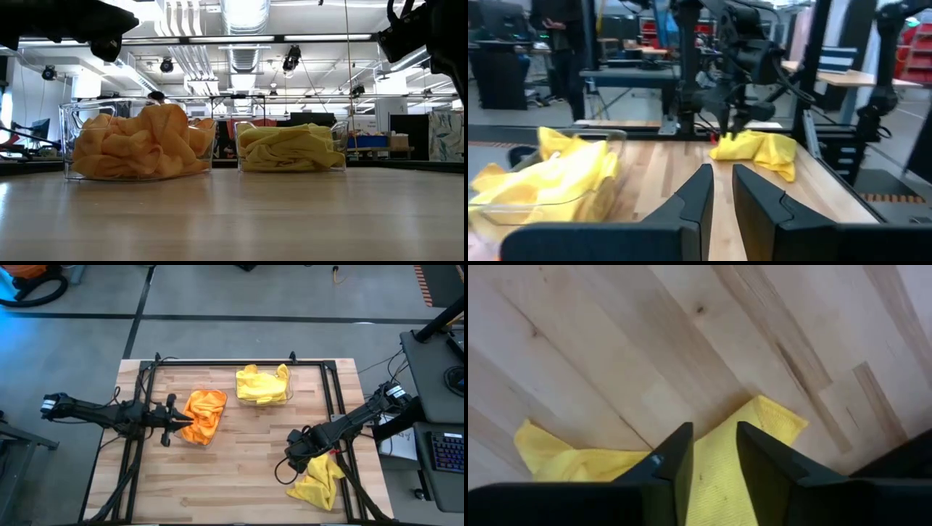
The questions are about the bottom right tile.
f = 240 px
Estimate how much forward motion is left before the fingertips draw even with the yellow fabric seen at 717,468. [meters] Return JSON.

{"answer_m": 0.048}

